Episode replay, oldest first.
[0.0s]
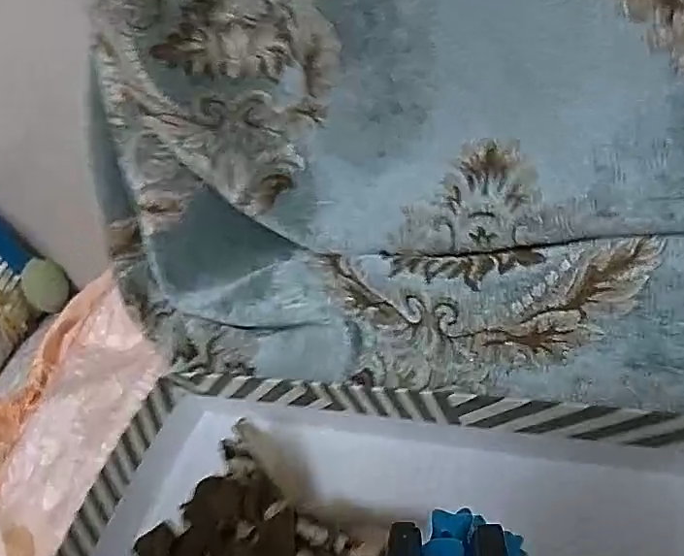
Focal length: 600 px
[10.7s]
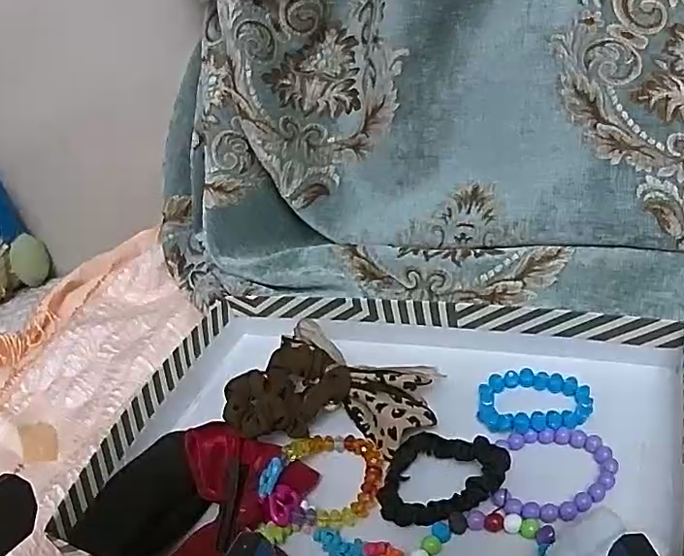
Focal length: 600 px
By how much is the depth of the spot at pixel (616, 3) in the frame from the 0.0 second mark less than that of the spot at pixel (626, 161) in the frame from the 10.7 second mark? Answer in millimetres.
184mm
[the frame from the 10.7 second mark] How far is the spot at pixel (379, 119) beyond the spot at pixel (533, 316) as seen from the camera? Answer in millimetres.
~112mm
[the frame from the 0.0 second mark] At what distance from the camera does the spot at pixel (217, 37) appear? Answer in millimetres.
~329mm
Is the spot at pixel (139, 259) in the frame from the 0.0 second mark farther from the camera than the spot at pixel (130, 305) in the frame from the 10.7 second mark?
nope
